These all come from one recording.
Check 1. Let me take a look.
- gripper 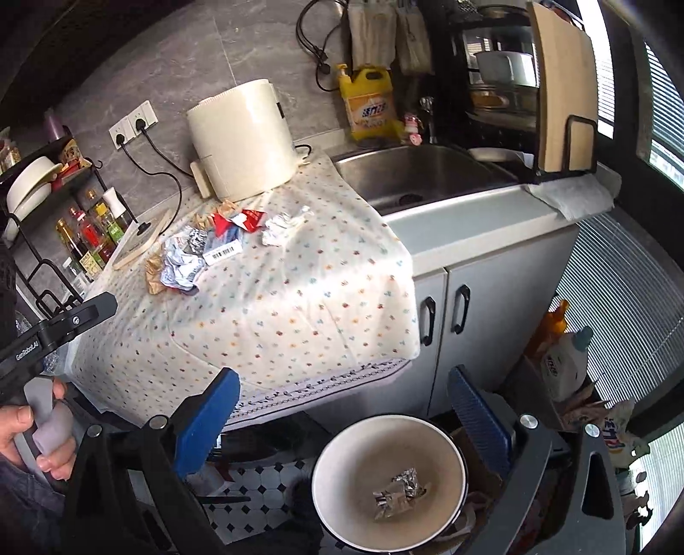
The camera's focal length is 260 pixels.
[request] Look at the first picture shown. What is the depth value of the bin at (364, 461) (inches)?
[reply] 18.9
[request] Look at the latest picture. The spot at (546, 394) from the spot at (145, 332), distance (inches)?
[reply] 38.6
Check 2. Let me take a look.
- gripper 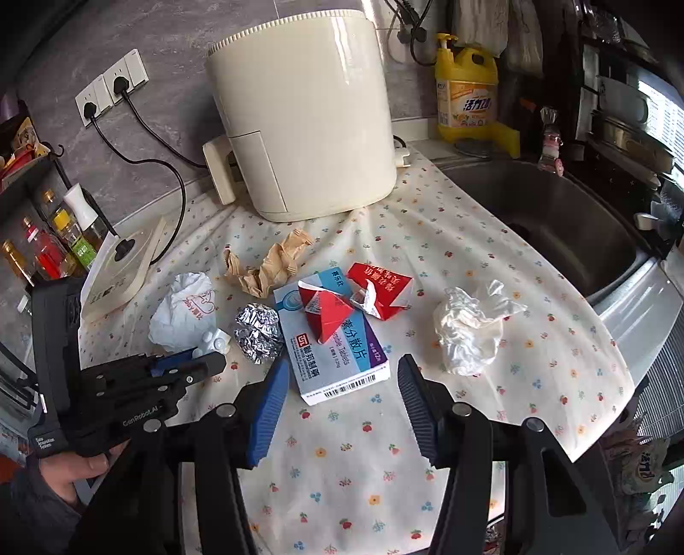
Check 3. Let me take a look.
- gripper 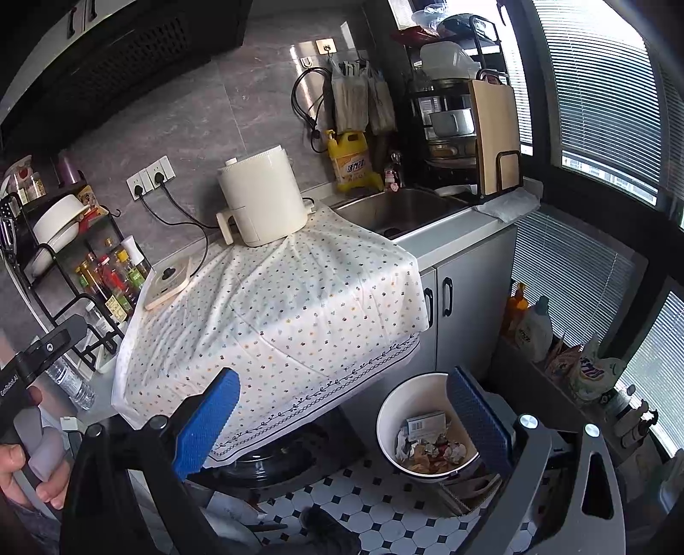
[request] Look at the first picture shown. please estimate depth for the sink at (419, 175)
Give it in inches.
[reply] 24.4
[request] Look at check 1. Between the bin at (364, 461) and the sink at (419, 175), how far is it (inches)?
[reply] 27.7
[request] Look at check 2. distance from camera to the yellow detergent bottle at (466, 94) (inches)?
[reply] 14.1
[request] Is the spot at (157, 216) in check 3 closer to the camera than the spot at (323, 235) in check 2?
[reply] No
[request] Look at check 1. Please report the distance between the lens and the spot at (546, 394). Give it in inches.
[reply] 22.3
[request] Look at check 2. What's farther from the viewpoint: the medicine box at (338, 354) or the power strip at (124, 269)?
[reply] power strip
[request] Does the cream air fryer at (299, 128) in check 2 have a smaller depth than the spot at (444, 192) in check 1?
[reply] Yes
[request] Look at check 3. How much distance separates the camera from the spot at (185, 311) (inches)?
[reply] 22.7
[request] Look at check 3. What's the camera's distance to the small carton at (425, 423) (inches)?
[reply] 23.9
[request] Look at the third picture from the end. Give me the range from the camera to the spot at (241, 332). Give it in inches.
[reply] 12.1
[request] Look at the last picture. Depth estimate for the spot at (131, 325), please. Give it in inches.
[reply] 21.6
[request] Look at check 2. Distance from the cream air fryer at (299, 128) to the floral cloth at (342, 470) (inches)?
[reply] 11.9
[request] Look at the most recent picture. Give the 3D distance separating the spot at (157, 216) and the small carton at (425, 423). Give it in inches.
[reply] 42.4
